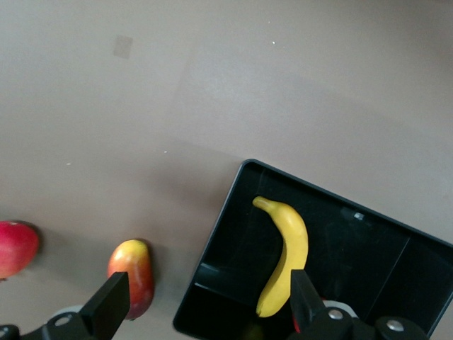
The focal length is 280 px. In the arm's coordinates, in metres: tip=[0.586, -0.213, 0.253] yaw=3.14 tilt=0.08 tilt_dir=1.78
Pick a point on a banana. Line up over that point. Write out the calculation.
Banana: pixel (287, 219)
Where the gripper would land: (219, 186)
Gap right in the picture: about 0.097 m
Gap up in the picture: about -0.043 m
Picture right, in the arm's axes = (cos(yaw), sin(yaw)) = (cos(3.14), sin(3.14)) = (-1.000, 0.002)
Picture up, in the arm's axes = (-sin(yaw), cos(yaw)) = (-0.002, -1.000)
Move = gap right * picture right + gap up * picture up = 0.097 * (-1.000, 0.002) + (-0.043) * (-0.002, -1.000) = (-0.097, 0.043) m
New position = tip + move = (0.586, -0.213) + (-0.097, 0.043) = (0.489, -0.170) m
Length of the move = sqrt((-0.097)^2 + 0.043^2) = 0.106 m
Lined up already (within 0.02 m)? 0.106 >= 0.02, so no
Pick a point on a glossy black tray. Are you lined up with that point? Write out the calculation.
Glossy black tray: pixel (370, 262)
Where the gripper would land: (219, 186)
Gap right in the picture: about 0.243 m
Gap up in the picture: about -0.133 m
Picture right, in the arm's axes = (cos(yaw), sin(yaw)) = (cos(3.14), sin(3.14)) = (-1.000, 0.002)
Picture up, in the arm's axes = (-sin(yaw), cos(yaw)) = (-0.002, -1.000)
Move = gap right * picture right + gap up * picture up = 0.243 * (-1.000, 0.002) + (-0.133) * (-0.002, -1.000) = (-0.243, 0.133) m
New position = tip + move = (0.586, -0.213) + (-0.243, 0.133) = (0.343, -0.080) m
Length of the move = sqrt((-0.243)^2 + 0.133^2) = 0.277 m
Lined up (within 0.02 m)? 0.277 >= 0.02, so no
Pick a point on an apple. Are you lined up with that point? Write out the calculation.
Apple: pixel (19, 241)
Where the gripper would land: (219, 186)
Gap right in the picture: about -0.278 m
Gap up in the picture: about -0.060 m
Picture right, in the arm's axes = (cos(yaw), sin(yaw)) = (cos(3.14), sin(3.14)) = (-1.000, 0.002)
Picture up, in the arm's axes = (-sin(yaw), cos(yaw)) = (-0.002, -1.000)
Move = gap right * picture right + gap up * picture up = -0.278 * (-1.000, 0.002) + (-0.060) * (-0.002, -1.000) = (0.278, 0.059) m
New position = tip + move = (0.586, -0.213) + (0.278, 0.059) = (0.864, -0.154) m
Length of the move = sqrt(0.278^2 + 0.059^2) = 0.284 m
Lined up (within 0.02 m)? 0.284 >= 0.02, so no
